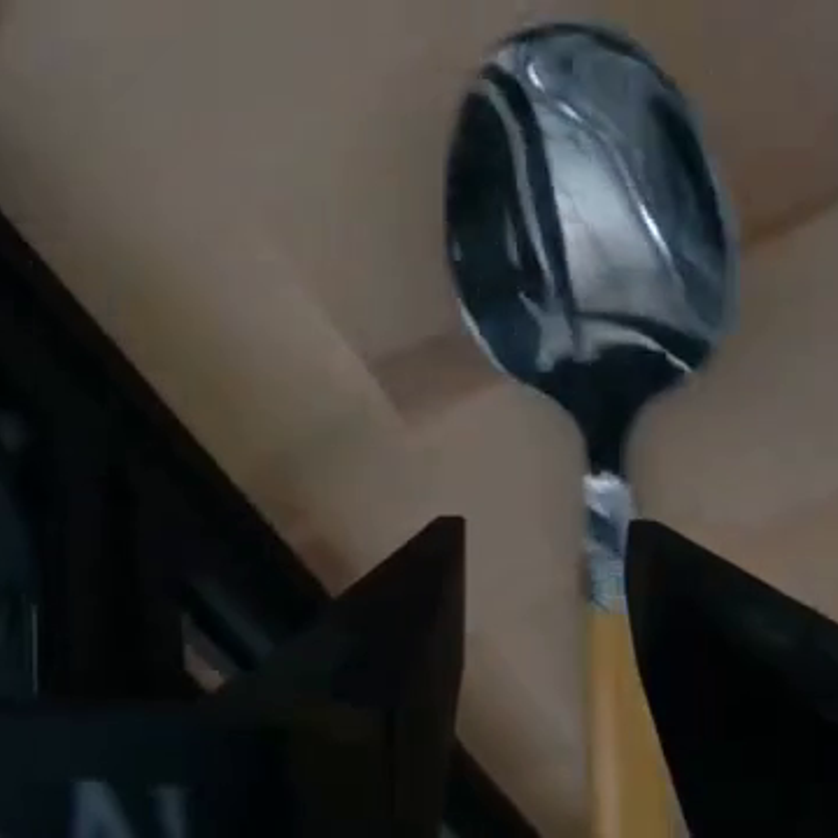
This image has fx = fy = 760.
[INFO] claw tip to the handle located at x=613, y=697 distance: 2 inches
